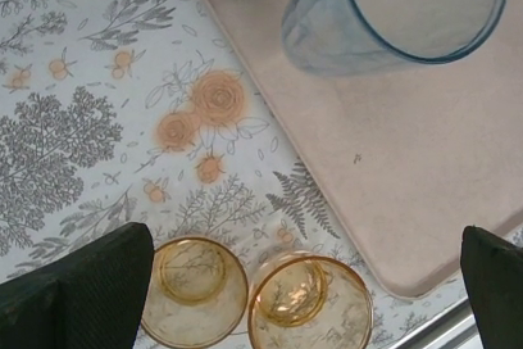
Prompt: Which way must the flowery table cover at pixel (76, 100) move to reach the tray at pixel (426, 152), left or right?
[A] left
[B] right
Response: [B] right

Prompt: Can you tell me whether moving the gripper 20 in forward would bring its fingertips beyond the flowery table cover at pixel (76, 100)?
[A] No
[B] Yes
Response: [B] Yes

